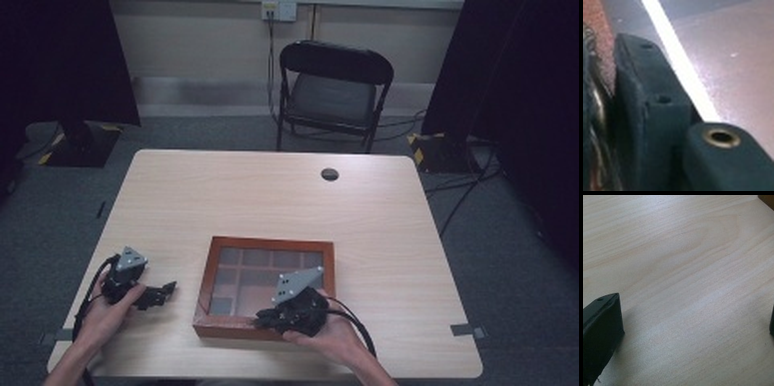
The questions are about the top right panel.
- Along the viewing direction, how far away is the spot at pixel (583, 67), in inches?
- about 3.6 inches
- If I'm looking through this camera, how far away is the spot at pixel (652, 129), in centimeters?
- about 8.1 centimeters
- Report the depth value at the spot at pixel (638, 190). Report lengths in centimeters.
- about 8.5 centimeters
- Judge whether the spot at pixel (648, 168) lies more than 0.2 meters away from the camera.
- no
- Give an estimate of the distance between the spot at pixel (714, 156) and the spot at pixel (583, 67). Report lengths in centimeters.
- about 3.5 centimeters
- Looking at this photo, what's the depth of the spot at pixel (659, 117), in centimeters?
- about 8.0 centimeters
